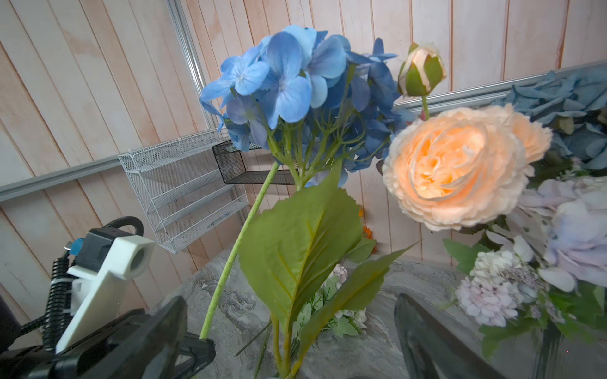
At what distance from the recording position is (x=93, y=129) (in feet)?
1.984

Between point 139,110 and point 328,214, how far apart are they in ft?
2.594

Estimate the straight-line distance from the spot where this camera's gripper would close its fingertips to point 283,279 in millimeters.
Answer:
68

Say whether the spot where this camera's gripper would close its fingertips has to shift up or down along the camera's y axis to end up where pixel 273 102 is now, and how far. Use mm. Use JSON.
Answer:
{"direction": "up", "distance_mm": 97}

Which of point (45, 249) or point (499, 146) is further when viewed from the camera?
point (45, 249)

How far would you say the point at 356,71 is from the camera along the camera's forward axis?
14.0 cm

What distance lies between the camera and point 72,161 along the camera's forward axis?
571 millimetres

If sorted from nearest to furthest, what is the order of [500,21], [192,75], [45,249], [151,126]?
[500,21] → [45,249] → [151,126] → [192,75]

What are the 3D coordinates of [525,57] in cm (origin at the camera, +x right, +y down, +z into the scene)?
(40.7, -20.5, 36.2)

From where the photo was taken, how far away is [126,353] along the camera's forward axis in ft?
0.209

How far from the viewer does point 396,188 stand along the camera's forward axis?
153mm

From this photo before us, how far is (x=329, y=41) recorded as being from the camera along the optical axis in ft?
0.413

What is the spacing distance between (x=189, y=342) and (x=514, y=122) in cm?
30.5

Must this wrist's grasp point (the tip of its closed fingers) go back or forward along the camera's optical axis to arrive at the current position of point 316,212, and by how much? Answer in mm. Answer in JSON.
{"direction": "forward", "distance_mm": 44}

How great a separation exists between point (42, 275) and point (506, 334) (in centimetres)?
88.0

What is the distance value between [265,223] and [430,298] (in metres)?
0.494

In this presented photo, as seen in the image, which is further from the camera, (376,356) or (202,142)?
(202,142)

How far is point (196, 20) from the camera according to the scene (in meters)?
0.745

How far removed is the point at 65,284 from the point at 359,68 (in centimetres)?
28.3

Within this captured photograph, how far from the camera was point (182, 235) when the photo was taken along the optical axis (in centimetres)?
68.2

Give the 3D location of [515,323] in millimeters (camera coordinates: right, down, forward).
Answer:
(185, 105, 172)

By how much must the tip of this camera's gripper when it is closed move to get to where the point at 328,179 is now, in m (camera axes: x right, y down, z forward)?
(0.025, -0.054, 0.035)

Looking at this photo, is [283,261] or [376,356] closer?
[283,261]

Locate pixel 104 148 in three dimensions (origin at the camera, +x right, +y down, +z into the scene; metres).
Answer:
(-0.542, -0.102, 0.623)

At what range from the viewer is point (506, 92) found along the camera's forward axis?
0.355 metres

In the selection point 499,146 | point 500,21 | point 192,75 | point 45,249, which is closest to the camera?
point 499,146

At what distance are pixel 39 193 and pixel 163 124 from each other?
14.26 inches
